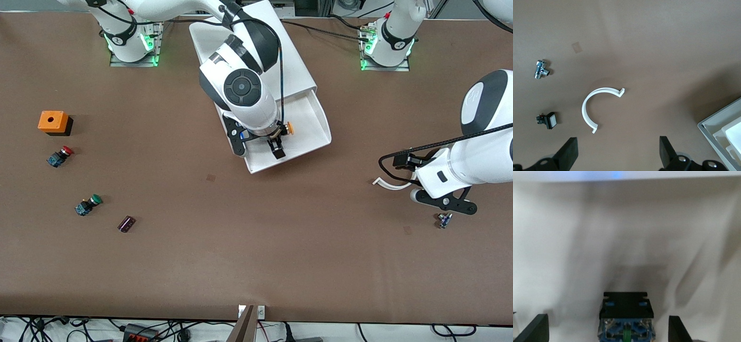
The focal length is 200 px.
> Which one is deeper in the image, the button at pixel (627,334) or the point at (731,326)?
The point at (731,326).
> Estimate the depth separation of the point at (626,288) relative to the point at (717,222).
~2.4 centimeters.
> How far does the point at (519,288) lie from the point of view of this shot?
~14.6 centimeters.
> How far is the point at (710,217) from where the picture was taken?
~12.7 centimeters.
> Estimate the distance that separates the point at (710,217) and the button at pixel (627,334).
~9.0 centimeters.
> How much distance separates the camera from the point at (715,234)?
~13.3 centimeters.
